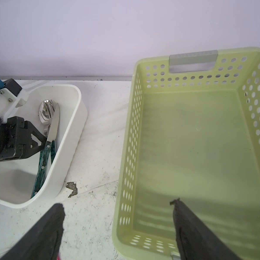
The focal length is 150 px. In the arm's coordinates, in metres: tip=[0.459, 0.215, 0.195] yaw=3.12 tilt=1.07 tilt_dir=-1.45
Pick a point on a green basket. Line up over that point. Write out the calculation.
Green basket: at (127, 157)
Going straight down, the gripper lands at: (142, 220)
Offset right in the picture ≈ -0.007 m
Offset up in the picture ≈ 0.070 m
Picture right, in the arm's axes = (cos(yaw), sin(yaw)) = (cos(3.12), sin(3.12)) = (-1.000, 0.022)
Picture up, in the arm's axes = (-sin(yaw), cos(yaw)) = (-0.022, -1.000)
Move = offset right × picture right + offset up × picture up = -0.007 × (-1.000, 0.022) + 0.070 × (-0.022, -1.000) = (0.005, -0.070) m
New position = tip + move = (0.459, 0.215) + (0.005, -0.070) = (0.464, 0.145) m
Length of the move = √(0.005² + (-0.070)²) = 0.070 m
Lined up to begin with (within 0.02 m)? 0.070 ≥ 0.02, so no
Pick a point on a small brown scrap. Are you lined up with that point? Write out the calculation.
Small brown scrap: at (71, 188)
Going straight down, the gripper lands at: (142, 220)
Offset right in the picture ≈ -0.134 m
Offset up in the picture ≈ 0.054 m
Picture right, in the arm's axes = (cos(yaw), sin(yaw)) = (cos(3.12), sin(3.12)) = (-1.000, 0.022)
Picture up, in the arm's axes = (-sin(yaw), cos(yaw)) = (-0.022, -1.000)
Move = offset right × picture right + offset up × picture up = -0.134 × (-1.000, 0.022) + 0.054 × (-0.022, -1.000) = (0.133, -0.057) m
New position = tip + move = (0.459, 0.215) + (0.133, -0.057) = (0.592, 0.158) m
Length of the move = √(0.133² + (-0.057)²) = 0.145 m
Lined up (within 0.02 m)? 0.145 ≥ 0.02, so no
